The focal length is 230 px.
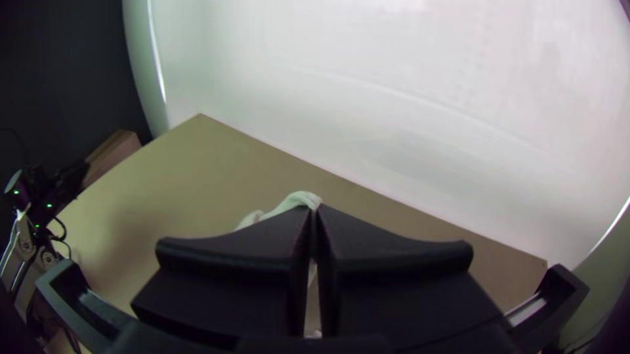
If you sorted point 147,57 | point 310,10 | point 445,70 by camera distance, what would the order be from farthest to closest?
point 147,57 → point 310,10 → point 445,70

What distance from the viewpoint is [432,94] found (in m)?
0.359

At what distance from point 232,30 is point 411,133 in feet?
1.668

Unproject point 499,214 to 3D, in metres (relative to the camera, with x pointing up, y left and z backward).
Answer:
(-0.151, -0.428, -0.371)

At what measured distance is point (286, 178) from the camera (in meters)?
0.521

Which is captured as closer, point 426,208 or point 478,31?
point 478,31

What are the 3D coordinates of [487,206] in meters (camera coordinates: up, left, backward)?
(-0.129, -0.391, -0.383)

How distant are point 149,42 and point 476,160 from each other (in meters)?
1.323

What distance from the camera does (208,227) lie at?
0.395 metres

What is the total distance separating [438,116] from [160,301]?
1.447ft

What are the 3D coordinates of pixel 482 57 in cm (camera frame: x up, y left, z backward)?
(15.3, -28.0, -27.3)

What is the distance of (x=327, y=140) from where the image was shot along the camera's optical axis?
0.534m

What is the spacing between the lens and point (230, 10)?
480 millimetres

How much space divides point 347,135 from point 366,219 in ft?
0.617

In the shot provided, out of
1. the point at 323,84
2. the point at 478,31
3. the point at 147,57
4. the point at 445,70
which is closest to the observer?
the point at 478,31

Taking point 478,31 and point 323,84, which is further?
point 323,84

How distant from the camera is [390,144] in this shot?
45.5 cm

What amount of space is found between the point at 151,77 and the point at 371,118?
1140 mm

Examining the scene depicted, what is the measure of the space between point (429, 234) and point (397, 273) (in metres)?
0.454

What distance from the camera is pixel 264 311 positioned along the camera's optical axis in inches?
1.23

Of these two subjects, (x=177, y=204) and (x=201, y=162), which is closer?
(x=177, y=204)

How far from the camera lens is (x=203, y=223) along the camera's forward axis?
0.401 metres

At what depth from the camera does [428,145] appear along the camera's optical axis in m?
0.410
